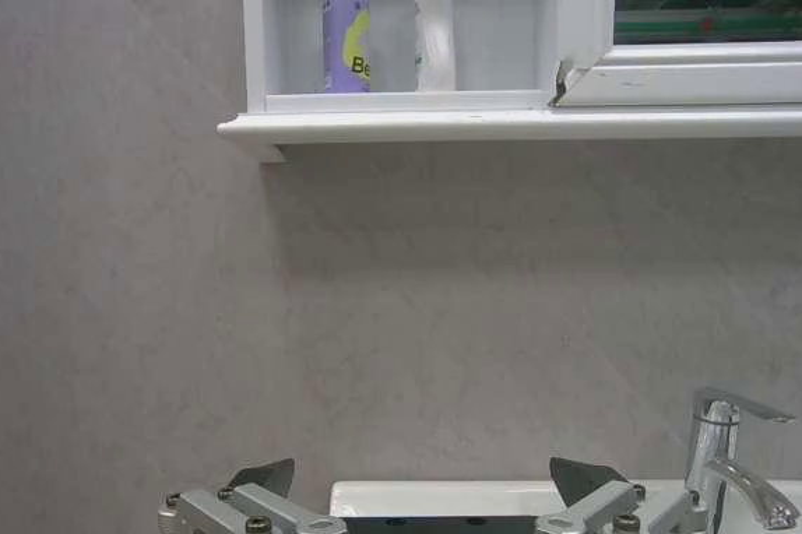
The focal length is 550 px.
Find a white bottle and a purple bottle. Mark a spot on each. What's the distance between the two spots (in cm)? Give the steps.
White bottle: at (436, 45), depth: about 53.3 cm
Purple bottle: at (344, 42), depth: about 49.8 cm
Gap across the image: about 8.8 cm
Depth gap = 53.3 - 49.8 = 3.5 cm
Total distance = sqrt(gap across the image^2 + depth gap^2) = sqrt(8.8^2 + 3.5^2) = 9.5 cm
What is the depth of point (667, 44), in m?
0.528
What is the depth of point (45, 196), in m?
0.628
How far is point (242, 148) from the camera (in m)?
0.608
